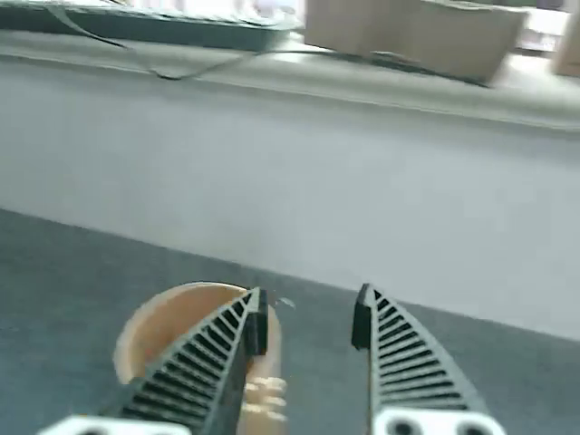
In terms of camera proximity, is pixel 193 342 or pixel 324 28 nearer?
pixel 193 342

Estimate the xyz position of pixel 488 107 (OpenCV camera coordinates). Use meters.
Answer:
(0.152, -0.089, 0.331)

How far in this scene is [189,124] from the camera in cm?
45.5

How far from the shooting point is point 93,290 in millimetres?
482

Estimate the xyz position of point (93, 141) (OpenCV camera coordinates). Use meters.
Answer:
(-0.257, -0.095, 0.513)

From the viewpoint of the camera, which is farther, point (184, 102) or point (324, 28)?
point (184, 102)

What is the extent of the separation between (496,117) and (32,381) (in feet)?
1.55

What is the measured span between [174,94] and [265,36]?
13.0cm

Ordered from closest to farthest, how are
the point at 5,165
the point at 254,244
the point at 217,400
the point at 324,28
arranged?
1. the point at 217,400
2. the point at 324,28
3. the point at 254,244
4. the point at 5,165

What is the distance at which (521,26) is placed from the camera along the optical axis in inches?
11.39

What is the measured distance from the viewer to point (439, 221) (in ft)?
1.37

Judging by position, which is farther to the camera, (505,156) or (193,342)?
(505,156)

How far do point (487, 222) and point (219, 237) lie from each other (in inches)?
12.24

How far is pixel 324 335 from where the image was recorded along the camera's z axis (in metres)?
0.44

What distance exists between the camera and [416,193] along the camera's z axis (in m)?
0.41

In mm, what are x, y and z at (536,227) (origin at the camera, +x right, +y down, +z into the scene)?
(226, 10, 391)

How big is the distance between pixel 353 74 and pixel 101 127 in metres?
0.32

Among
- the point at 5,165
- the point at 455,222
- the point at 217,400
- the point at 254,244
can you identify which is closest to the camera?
the point at 217,400

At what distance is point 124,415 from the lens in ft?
0.25

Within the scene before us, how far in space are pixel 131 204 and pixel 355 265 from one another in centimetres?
30.4

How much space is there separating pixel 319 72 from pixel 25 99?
396mm

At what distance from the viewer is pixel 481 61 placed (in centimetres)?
31.1

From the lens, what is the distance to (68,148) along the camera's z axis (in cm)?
53.2
